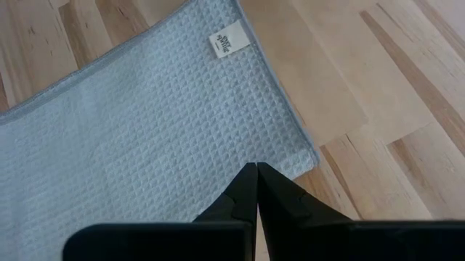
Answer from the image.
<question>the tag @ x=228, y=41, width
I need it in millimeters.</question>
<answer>32</answer>
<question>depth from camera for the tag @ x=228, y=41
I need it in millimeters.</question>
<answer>220</answer>
